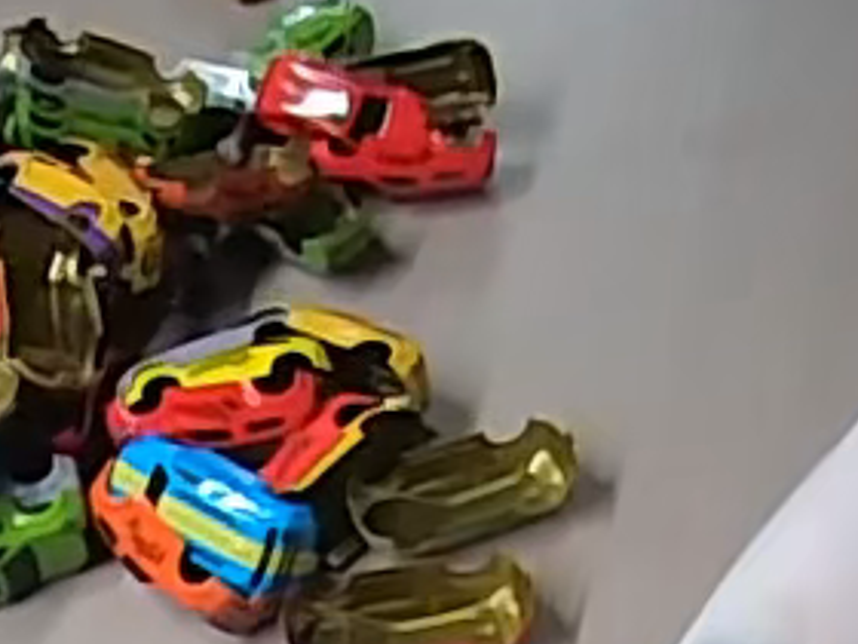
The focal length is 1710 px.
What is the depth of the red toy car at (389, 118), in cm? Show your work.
Edges: (254, 100), (496, 166)
True size ≈ 8.4 cm
Size in the image = √((496 - 254)² + (166 - 100)²) = 251 px
Depth = focal length · true size / size in the image = 1710 · 8.4 / 251 = 57.2 cm
